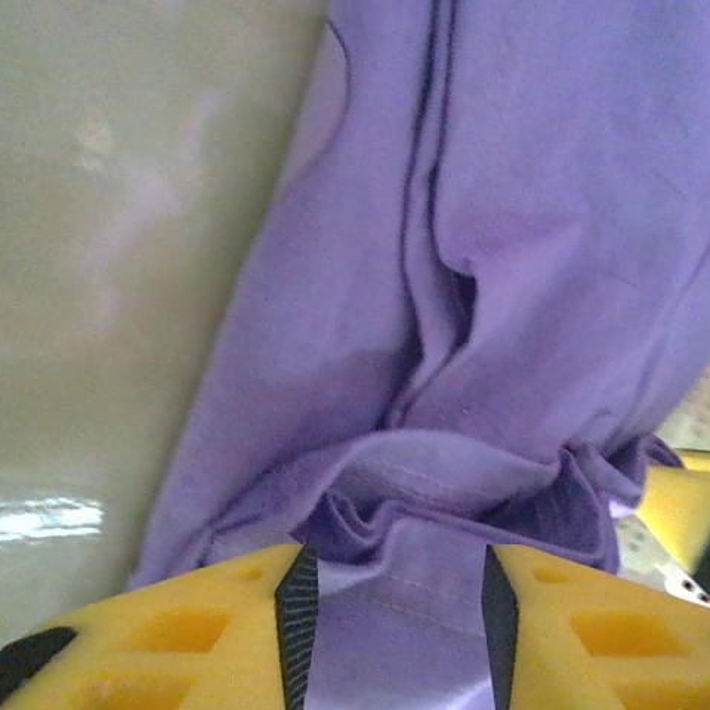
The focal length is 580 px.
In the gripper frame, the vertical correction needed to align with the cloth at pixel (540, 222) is 3 cm up.
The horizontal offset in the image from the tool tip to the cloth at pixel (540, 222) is 3 cm to the right.
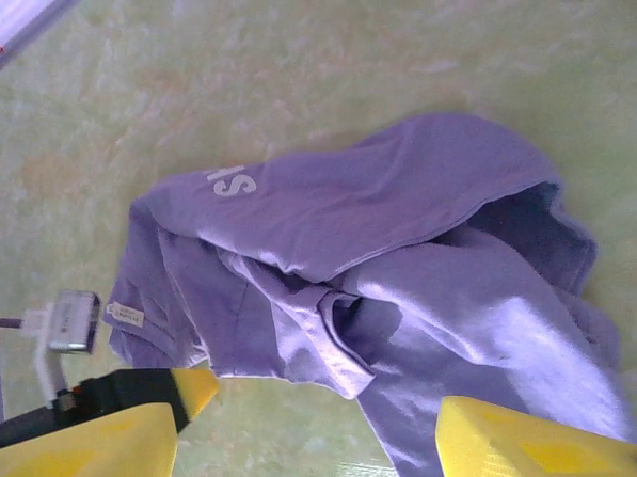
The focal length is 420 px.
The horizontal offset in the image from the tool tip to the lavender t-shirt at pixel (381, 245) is 4 cm to the right.
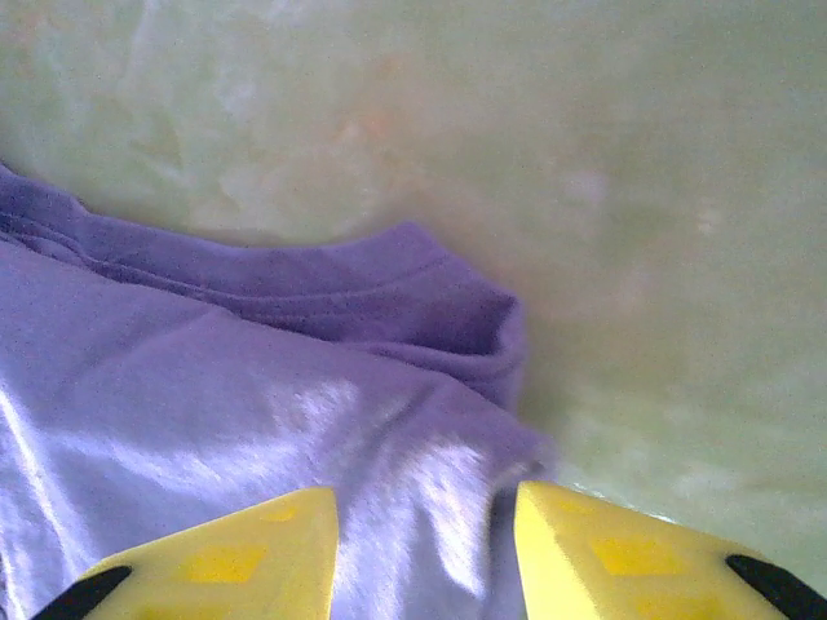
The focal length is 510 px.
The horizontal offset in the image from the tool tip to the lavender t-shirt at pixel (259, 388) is 4 cm to the left.
